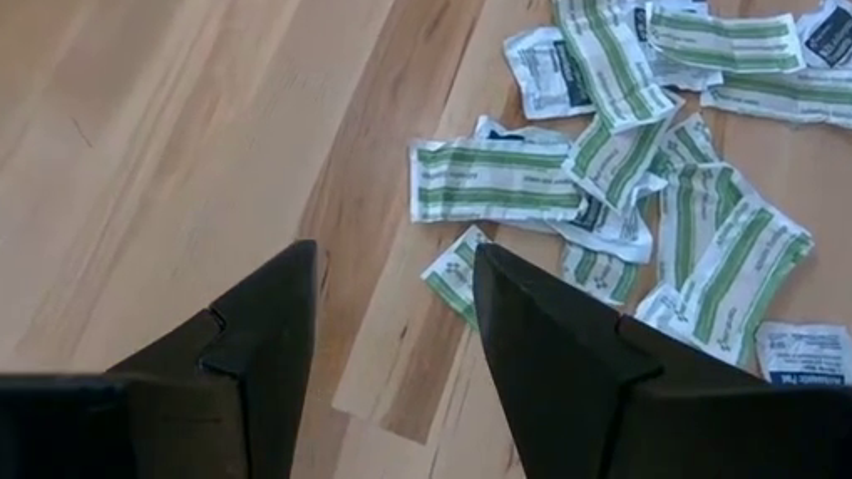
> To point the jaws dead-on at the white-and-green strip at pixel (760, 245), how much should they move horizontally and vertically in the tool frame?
18.8 centimeters to the right / 6.2 centimeters down
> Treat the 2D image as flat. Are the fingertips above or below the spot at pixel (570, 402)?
above
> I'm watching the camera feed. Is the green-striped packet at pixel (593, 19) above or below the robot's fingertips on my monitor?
above
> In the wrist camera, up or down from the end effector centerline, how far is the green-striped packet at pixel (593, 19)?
3.9 centimeters up
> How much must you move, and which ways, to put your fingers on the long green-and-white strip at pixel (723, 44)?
18.9 centimeters to the right / 2.7 centimeters up / 19.9 centimeters forward
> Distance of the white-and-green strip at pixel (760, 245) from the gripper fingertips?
24.2 centimeters
